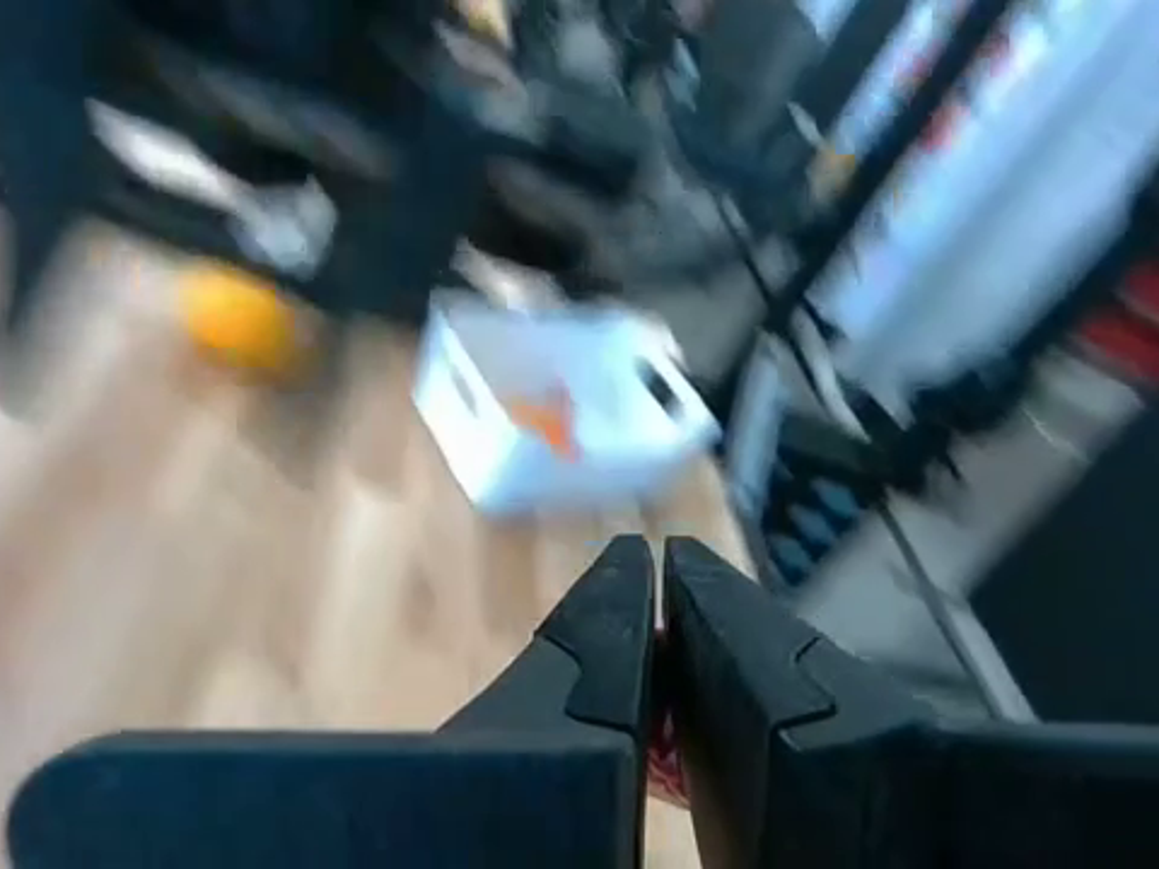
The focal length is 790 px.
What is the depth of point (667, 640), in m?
0.09
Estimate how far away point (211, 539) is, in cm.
42.5
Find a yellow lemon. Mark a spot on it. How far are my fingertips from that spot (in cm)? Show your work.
Where the fingertips would meet: at (661, 578), depth ~ 11.0 cm
Yellow lemon: at (237, 317), depth ~ 51.6 cm
Ahead = object depth - fingertip depth = 51.6 - 11.0 = 40.6 cm
Right of the fingertips ~ -24.3 cm
Down from the fingertips ~ -10.1 cm
Distance = sqrt(ahead**2 + right**2 + down**2) = sqrt(40.6**2 + (-24.3)**2 + (-10.1)**2) = 48.4 cm
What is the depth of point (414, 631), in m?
0.44
